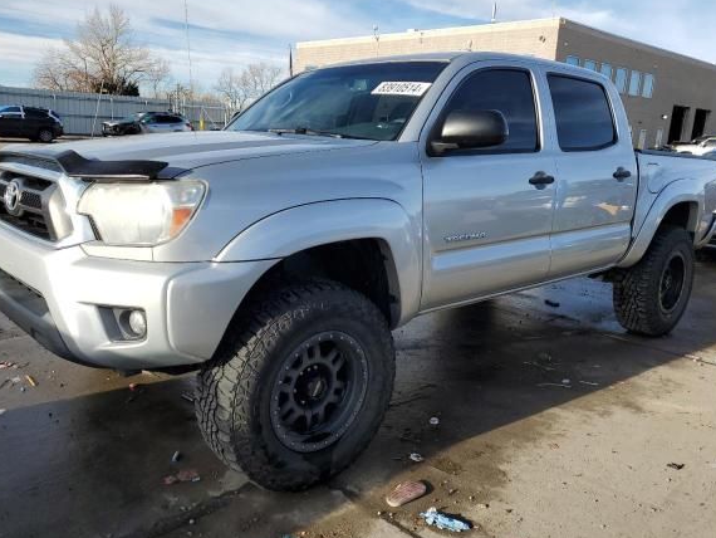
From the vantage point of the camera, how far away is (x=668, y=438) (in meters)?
3.54

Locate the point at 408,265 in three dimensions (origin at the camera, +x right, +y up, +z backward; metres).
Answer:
(0.24, 0.01, -3.08)

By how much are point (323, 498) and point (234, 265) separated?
1.12 meters

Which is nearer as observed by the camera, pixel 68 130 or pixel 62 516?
pixel 62 516

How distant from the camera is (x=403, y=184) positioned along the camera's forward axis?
3.03 m

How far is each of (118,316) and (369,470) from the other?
1369 millimetres

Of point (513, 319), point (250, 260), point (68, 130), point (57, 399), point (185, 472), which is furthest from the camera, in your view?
point (68, 130)

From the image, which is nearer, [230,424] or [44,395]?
[230,424]

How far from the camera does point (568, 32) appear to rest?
115 feet

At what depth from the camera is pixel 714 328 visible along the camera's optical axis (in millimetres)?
5837

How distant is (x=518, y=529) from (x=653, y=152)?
11.3 feet

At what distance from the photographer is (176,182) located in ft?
7.87

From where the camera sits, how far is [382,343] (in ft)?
9.78

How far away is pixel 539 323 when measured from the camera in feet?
18.6

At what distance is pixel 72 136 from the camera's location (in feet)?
114

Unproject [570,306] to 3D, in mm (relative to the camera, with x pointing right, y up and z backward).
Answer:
(2069, -360, -6340)

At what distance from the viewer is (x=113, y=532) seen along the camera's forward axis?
2.49 meters

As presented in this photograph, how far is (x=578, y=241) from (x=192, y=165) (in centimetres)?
267

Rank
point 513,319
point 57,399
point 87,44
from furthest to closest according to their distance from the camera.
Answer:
1. point 87,44
2. point 513,319
3. point 57,399

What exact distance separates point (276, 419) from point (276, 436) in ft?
0.25

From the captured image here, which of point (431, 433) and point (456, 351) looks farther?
point (456, 351)

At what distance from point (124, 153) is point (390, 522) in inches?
74.0

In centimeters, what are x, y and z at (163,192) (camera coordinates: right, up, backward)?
(-71, 28, -238)
